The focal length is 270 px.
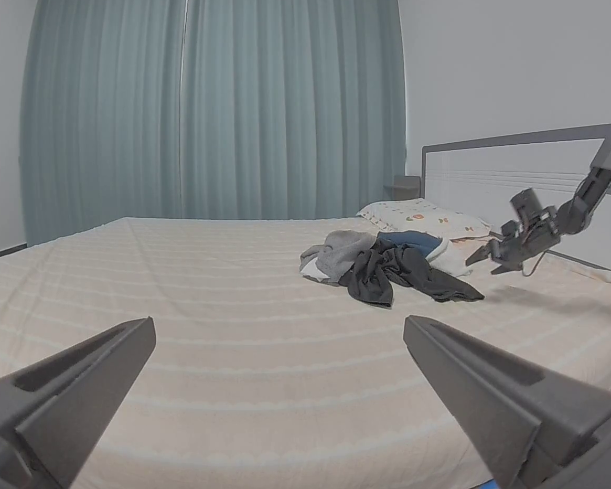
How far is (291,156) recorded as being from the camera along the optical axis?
1850mm

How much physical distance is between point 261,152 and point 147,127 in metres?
0.88

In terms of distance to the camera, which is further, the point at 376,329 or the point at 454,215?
the point at 454,215

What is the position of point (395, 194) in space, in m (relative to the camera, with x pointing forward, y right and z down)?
(1.972, 0.673, -0.353)

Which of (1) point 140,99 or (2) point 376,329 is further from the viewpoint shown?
(1) point 140,99

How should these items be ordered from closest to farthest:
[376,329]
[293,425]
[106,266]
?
[293,425] → [376,329] → [106,266]

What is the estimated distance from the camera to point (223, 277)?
0.77 metres

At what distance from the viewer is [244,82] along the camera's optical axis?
166.1 centimetres

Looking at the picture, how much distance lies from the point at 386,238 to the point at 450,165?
0.83 meters

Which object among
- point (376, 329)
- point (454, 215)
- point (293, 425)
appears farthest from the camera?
point (454, 215)

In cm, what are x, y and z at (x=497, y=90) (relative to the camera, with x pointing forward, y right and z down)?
(96.3, 89.1, -64.0)

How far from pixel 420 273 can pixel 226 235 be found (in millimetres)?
850

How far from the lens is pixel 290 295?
675 mm

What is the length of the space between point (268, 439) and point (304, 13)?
2301 mm

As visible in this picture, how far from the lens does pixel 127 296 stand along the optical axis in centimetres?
59.0

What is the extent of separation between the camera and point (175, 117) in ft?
5.47

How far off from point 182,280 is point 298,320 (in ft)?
1.15

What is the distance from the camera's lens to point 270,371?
1.378ft

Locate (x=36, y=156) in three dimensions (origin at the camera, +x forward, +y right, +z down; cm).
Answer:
(158.4, -231.1, -64.3)

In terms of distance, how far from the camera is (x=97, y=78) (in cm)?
148.6

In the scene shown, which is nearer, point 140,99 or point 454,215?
point 454,215

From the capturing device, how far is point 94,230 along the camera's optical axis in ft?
3.89

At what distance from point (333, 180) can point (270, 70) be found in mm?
926
